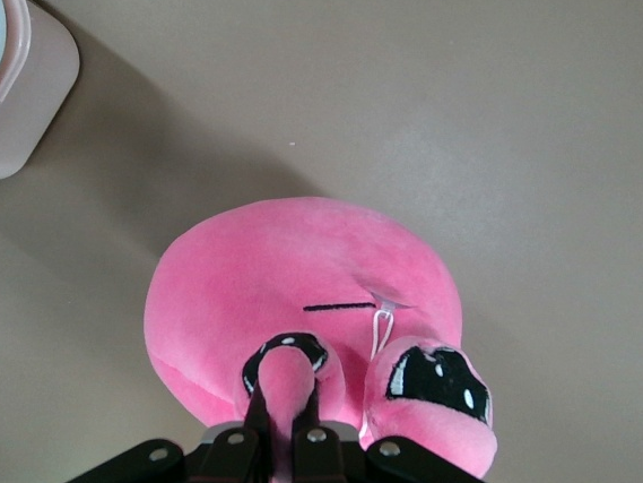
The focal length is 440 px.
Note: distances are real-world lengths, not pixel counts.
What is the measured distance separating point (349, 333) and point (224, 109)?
377mm

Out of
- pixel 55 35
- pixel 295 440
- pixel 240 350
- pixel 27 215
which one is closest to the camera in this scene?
pixel 295 440

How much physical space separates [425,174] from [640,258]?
0.271 metres

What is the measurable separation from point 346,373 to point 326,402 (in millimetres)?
24

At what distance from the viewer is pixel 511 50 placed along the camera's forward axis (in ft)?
1.541

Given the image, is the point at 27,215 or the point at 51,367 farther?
the point at 51,367

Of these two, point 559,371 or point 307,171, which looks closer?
point 307,171

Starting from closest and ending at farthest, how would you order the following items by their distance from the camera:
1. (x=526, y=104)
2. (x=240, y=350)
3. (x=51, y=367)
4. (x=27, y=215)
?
(x=240, y=350)
(x=526, y=104)
(x=27, y=215)
(x=51, y=367)

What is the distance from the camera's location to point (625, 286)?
1.696ft

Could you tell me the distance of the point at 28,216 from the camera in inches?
20.46

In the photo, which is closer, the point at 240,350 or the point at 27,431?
the point at 240,350

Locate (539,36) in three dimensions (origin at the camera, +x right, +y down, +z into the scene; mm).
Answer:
(232, -218, 466)

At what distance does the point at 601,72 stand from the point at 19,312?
740 mm

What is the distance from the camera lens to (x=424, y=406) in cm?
15.7

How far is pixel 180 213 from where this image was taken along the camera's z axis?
514 mm

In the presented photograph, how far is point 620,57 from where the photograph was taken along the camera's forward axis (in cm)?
46.8

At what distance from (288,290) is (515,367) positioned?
44.6 cm

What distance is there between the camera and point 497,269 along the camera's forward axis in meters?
0.517

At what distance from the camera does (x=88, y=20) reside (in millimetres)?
474

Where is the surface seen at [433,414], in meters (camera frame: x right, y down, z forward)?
(0.040, 0.062, 0.156)

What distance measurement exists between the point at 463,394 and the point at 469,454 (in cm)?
2.1

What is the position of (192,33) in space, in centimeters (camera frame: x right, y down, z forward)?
(-14.1, -22.8, 47.4)

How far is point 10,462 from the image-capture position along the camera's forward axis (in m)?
0.590
